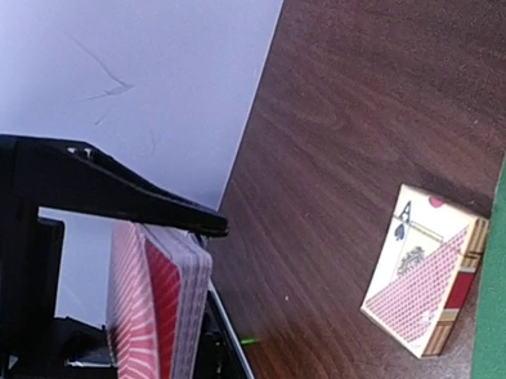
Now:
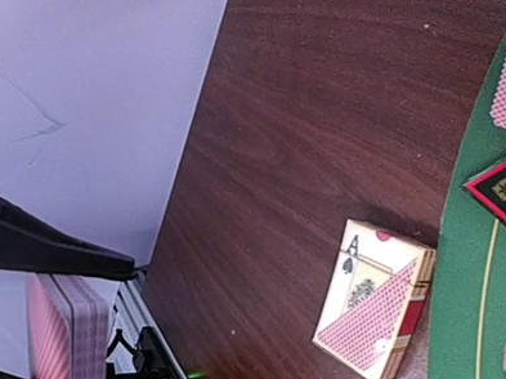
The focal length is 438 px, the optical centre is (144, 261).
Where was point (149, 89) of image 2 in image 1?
[217, 54]
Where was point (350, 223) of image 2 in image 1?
[404, 188]
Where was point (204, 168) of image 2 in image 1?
[268, 133]
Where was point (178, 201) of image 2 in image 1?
[242, 166]
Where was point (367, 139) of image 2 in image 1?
[425, 105]
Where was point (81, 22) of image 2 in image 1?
out of view
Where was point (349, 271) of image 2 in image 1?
[400, 237]
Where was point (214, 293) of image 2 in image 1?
[271, 258]
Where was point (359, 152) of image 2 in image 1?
[417, 118]
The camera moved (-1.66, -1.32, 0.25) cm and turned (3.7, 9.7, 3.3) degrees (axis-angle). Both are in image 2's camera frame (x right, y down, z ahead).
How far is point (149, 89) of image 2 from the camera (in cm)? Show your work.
In image 1: (217, 54)
Lens distortion: too large to triangulate
Depth: about 51.8 cm
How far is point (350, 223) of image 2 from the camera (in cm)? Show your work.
In image 1: (404, 188)
Lens distortion: too large to triangulate
Depth: about 26.8 cm
